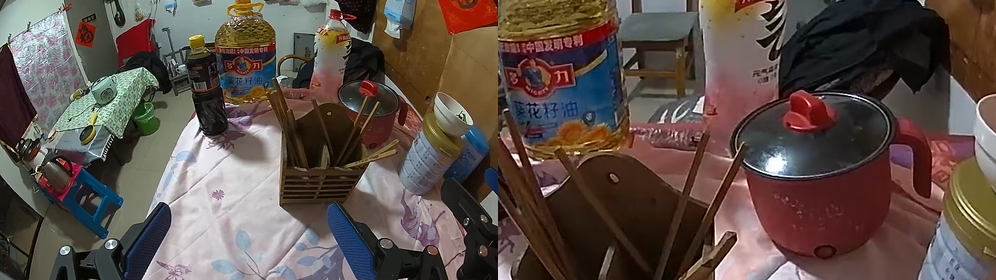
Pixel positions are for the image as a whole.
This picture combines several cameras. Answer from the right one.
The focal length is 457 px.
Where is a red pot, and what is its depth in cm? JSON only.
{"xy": [826, 174], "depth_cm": 39.6}
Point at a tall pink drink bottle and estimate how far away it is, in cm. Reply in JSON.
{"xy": [745, 40], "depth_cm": 50.0}
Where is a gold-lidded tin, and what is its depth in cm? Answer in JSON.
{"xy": [989, 262], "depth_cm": 28.9}
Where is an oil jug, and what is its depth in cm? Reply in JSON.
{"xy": [560, 55], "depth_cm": 49.6}
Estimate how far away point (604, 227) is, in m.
0.332
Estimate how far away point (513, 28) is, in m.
0.481
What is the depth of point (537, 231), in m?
0.324
